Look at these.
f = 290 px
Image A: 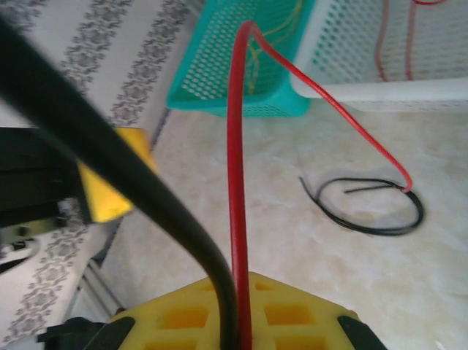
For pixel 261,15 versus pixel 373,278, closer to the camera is pixel 373,278.
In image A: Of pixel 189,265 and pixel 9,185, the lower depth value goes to pixel 9,185.
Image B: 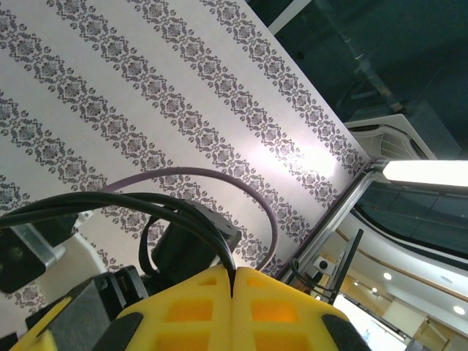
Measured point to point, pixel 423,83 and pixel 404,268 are 2.250 m apart.
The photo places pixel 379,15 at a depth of 2.152 m.
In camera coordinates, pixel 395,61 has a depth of 2.329 m.
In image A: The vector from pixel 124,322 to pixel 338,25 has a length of 0.377 m.
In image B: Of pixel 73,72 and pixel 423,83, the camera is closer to pixel 73,72.
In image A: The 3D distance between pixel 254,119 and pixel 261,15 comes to 0.246 m.
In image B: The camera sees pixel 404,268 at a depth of 3.424 m.
